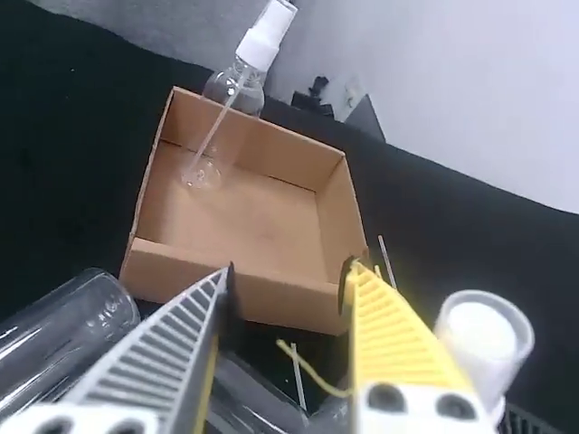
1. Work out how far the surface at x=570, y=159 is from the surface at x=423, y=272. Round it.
Roughly 55 centimeters.
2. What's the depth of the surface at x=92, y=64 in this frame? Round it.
Roughly 36 centimeters.
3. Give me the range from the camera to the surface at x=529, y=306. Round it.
Roughly 42 centimeters.
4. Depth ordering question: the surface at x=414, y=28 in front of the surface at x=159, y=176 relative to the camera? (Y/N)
N.
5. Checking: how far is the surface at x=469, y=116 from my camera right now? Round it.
Roughly 96 centimeters.
